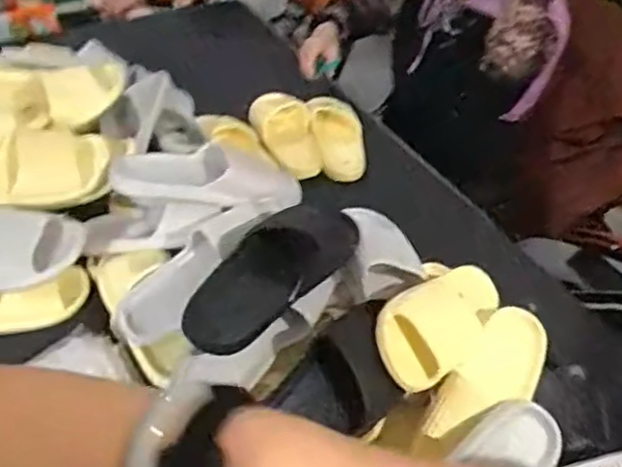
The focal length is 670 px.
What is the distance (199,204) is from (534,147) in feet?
3.11

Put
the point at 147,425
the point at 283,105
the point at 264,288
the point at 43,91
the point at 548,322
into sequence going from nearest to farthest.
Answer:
the point at 147,425 < the point at 264,288 < the point at 43,91 < the point at 283,105 < the point at 548,322

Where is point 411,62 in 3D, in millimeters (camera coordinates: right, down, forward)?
(220, -376, 1486)

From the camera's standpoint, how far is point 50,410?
346 millimetres

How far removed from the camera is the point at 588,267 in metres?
1.68

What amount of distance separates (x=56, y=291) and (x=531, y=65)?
95.8cm

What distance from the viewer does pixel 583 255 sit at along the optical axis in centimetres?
167.5

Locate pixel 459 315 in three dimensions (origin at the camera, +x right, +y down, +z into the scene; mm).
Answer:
(188, 105, 859)

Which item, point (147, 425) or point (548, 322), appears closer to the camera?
point (147, 425)

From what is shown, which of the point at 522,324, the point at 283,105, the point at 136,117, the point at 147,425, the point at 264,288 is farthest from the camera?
the point at 283,105

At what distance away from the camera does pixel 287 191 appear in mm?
965

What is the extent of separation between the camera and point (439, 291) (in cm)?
86.3

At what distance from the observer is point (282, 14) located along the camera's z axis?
201.7 centimetres

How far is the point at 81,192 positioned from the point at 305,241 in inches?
15.02

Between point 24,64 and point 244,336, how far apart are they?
80.2 cm

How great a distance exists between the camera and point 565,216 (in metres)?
1.66

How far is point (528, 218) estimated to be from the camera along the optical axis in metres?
1.69

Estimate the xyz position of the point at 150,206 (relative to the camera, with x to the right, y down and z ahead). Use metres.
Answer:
(-0.247, -0.042, 1.028)

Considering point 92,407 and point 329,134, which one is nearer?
point 92,407

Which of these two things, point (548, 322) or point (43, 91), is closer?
point (43, 91)

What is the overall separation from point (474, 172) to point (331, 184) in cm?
53.9

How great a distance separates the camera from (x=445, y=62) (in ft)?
4.82

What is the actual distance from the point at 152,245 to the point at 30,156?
22.7 centimetres
